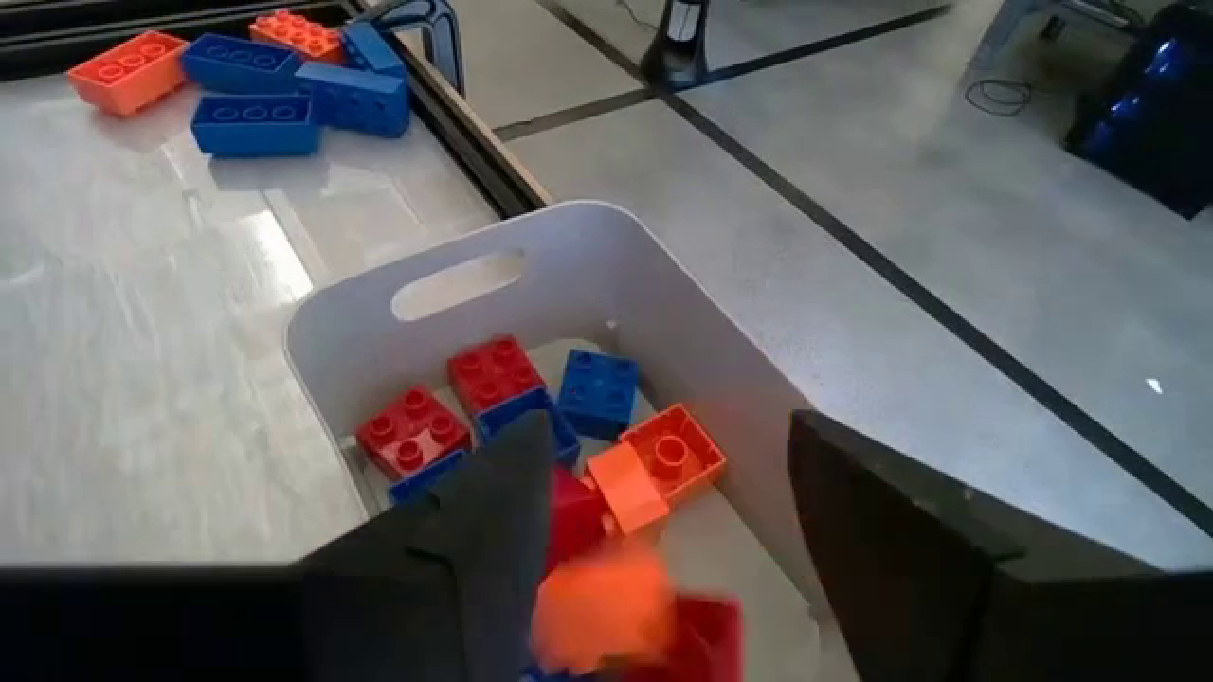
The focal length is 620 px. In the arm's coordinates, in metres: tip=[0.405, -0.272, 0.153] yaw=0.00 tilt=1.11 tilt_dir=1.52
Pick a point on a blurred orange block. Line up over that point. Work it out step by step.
Blurred orange block: pixel (605, 605)
Where the gripper would land: (610, 614)
Gap right in the picture ≈ -0.002 m
Gap up in the picture ≈ 0.002 m
Picture right, in the arm's axes = (cos(yaw), sin(yaw)) = (cos(0.00), sin(0.00)) = (1.000, 0.000)
Picture up, in the arm's axes = (-sin(yaw), cos(yaw)) = (0.000, 1.000)
Move = gap right * picture right + gap up * picture up = -0.002 * (1.000, 0.000) + 0.002 * (0.000, 1.000) = (-0.002, 0.002) m
New position = tip + move = (0.405, -0.272) + (-0.002, 0.002) = (0.403, -0.270) m
Distance to move = sqrt((-0.002)^2 + 0.002^2) = 0.003 m
Lined up before moving (within 0.02 m)? 0.003 < 0.02, so yes
